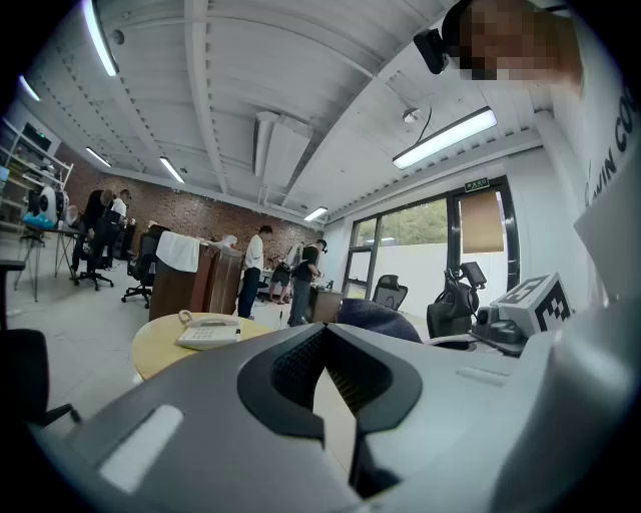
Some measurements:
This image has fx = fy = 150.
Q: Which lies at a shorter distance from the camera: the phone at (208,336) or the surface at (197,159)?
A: Closer: the phone at (208,336)
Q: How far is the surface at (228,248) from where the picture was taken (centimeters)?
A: 134.3 centimeters from the camera.
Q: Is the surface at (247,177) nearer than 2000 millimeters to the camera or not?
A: no
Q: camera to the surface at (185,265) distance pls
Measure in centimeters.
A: It's 81.1 centimeters away.
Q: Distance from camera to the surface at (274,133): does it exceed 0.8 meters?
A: yes
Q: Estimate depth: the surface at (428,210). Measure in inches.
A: Somewhere near 86.5 inches.
